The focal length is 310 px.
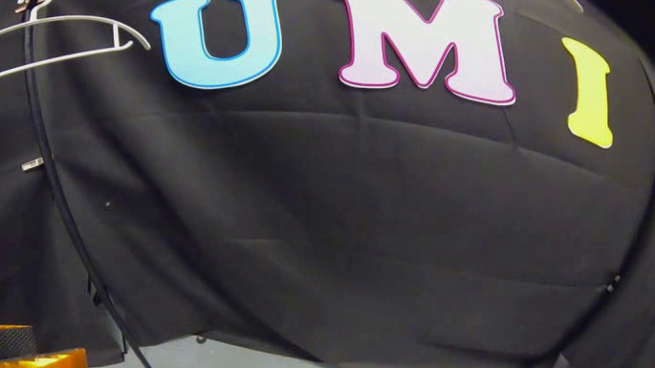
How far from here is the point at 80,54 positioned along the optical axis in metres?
0.339

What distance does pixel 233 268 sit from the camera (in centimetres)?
80.3

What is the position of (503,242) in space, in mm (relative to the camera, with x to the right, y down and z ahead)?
(413, 120, 614)

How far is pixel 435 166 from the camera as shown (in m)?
0.606

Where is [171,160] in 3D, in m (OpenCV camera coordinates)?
(-0.378, -0.082, 0.692)

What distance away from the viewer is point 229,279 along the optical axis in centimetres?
82.6

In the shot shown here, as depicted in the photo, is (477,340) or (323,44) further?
(477,340)

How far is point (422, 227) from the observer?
658mm

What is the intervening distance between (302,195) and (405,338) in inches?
22.14

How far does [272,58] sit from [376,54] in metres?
0.213

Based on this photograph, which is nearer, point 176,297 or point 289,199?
point 289,199

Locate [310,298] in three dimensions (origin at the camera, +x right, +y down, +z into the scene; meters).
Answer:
(-0.040, 0.361, 0.801)

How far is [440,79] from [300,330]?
34.35 inches

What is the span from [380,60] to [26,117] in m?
0.946

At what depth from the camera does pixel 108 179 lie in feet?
2.326

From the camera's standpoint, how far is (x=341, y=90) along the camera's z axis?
0.601 meters

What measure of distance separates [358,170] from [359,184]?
0.036m

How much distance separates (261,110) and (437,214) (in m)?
0.450

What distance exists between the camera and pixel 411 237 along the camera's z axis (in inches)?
26.42

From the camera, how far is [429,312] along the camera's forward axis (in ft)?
2.385
